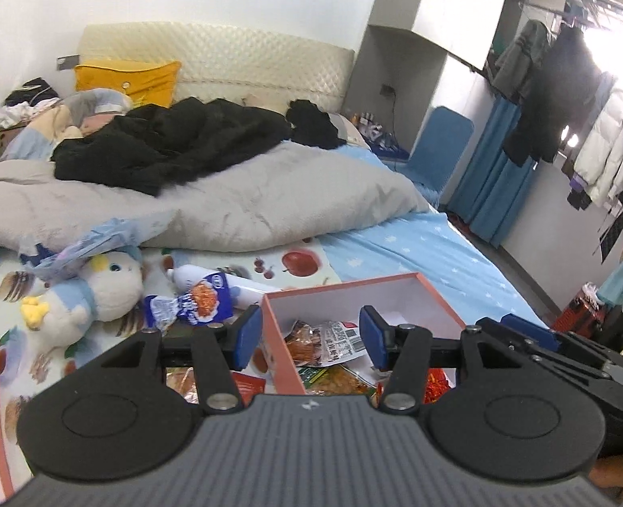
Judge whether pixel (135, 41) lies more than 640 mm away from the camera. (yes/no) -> yes
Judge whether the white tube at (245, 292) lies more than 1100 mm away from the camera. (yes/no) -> no
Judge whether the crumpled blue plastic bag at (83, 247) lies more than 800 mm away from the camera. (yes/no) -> no
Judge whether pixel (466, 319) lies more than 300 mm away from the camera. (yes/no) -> yes
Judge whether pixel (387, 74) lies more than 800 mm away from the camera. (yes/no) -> yes
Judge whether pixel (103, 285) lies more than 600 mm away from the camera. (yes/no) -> no
